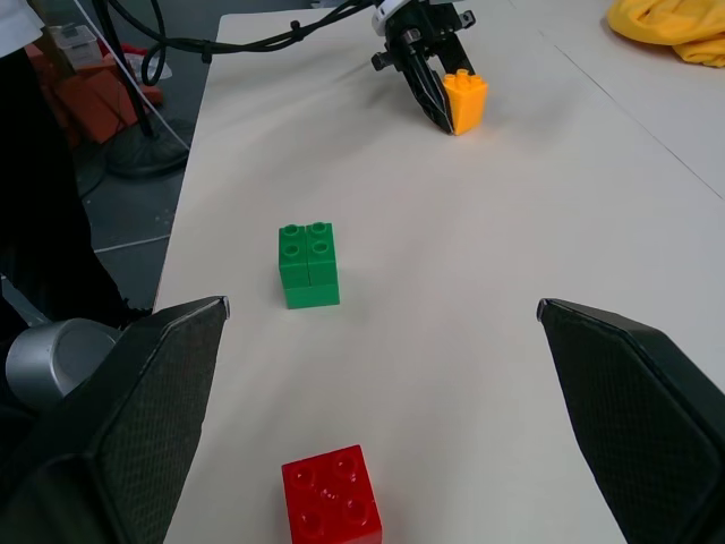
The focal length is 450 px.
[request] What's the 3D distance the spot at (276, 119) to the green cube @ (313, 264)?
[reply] 22.7 centimetres
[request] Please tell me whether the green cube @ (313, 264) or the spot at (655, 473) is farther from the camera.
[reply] the green cube @ (313, 264)
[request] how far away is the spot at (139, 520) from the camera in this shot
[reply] 6.1 centimetres
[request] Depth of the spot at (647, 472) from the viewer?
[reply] 6.5 centimetres
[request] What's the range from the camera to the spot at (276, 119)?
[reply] 40.6 centimetres
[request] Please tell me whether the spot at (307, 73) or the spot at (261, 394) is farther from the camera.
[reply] the spot at (307, 73)
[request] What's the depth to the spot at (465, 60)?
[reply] 38.4 centimetres
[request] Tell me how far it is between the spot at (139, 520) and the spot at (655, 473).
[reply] 7.3 centimetres
